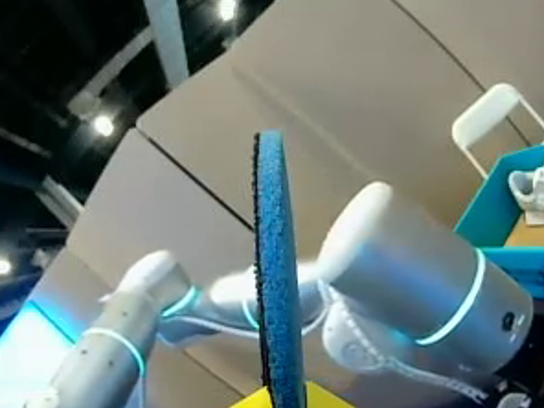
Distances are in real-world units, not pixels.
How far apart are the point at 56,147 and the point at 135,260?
452.7 centimetres

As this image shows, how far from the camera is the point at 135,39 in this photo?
198.03 inches

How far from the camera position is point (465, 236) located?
774 millimetres

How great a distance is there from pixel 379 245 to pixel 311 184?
5.243 ft

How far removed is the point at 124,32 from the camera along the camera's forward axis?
490.6 cm

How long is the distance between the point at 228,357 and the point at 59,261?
3.459 ft

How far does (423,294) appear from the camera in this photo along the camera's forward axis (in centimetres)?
26.7

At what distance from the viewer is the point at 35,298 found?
5.870ft

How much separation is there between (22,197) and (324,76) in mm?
5429

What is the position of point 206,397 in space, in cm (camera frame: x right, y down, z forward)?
(-37.3, 105.7, 192.2)

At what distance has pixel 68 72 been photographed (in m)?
4.72

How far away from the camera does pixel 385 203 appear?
0.28 metres

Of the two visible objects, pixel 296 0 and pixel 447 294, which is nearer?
pixel 447 294

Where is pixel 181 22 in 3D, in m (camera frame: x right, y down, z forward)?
(-1.394, -2.765, 5.327)

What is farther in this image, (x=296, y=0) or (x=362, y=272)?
(x=296, y=0)

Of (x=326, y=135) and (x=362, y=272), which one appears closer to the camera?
(x=362, y=272)

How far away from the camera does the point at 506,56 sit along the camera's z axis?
5.816 ft
